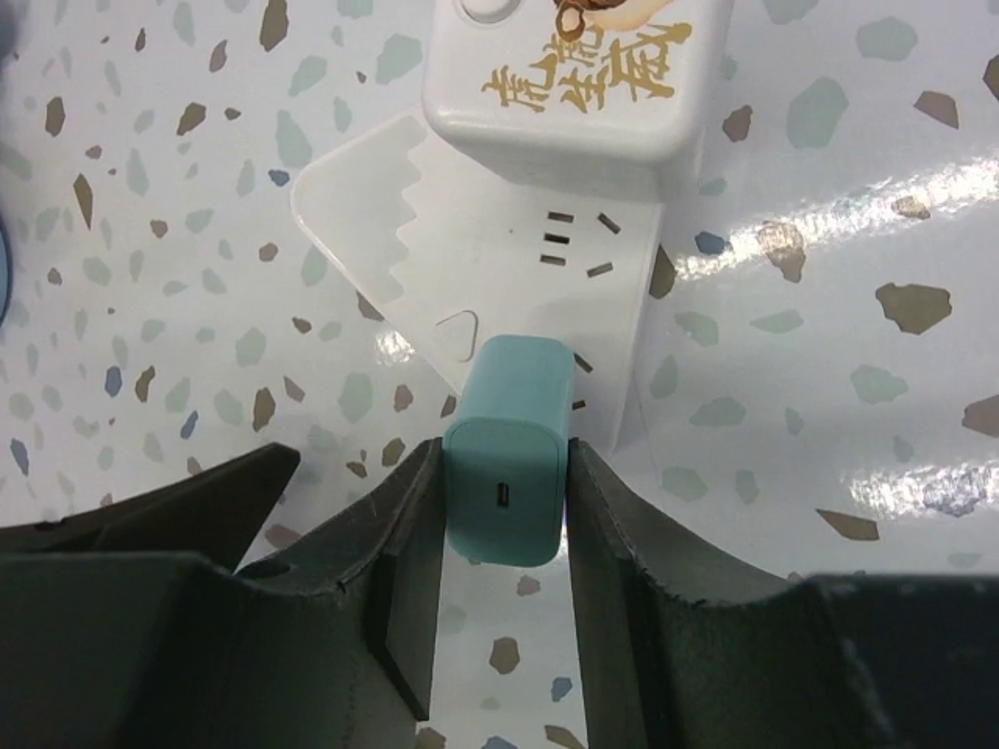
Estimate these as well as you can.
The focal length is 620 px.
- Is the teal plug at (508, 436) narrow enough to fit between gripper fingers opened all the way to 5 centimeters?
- Yes
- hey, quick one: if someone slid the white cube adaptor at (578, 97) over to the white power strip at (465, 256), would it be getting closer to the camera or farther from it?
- Farther
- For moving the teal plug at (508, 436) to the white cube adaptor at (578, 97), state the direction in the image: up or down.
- Up
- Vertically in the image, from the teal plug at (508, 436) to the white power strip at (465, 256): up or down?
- Up
